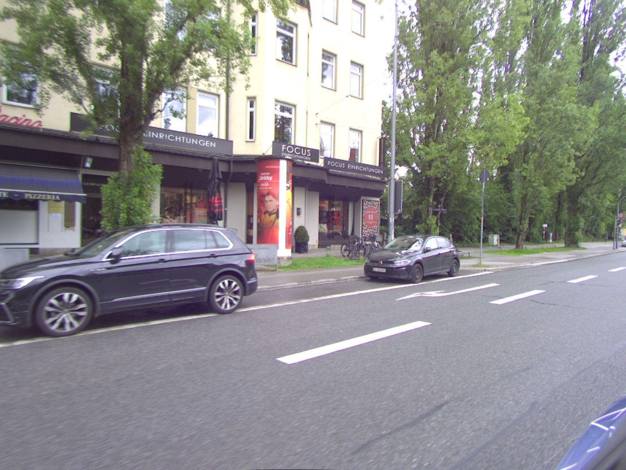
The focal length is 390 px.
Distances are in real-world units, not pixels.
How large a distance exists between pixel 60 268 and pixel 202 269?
7.26 ft

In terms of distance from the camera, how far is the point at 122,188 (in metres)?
11.0

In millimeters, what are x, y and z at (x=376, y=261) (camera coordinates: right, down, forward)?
(1961, 801, 12176)

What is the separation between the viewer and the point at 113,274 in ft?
19.3

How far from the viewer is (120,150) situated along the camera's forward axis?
1107 centimetres

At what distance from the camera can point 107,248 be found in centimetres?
594

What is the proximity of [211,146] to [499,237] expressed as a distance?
31.5 meters

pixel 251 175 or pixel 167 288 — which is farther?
pixel 251 175

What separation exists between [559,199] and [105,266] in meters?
60.8

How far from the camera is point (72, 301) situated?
5966 millimetres

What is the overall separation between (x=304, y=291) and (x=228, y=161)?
35.7 ft

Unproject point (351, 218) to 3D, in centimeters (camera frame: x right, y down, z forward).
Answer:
(267, -111, 2725)

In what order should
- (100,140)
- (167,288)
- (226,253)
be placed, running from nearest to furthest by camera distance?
(167,288) < (226,253) < (100,140)

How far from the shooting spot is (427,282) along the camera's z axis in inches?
460

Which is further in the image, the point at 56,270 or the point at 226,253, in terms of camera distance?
the point at 226,253

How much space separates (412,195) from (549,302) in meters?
27.3

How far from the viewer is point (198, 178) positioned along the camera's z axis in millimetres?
18903

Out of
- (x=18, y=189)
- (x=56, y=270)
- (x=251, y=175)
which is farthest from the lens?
(x=251, y=175)

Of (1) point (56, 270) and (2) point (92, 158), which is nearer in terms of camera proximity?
(1) point (56, 270)

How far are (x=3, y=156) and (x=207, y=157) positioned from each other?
25.5 feet

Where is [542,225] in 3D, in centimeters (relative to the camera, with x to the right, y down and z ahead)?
(3097, -134, 5441)

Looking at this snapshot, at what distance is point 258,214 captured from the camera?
15.2 m

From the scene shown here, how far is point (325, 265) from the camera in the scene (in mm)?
15157
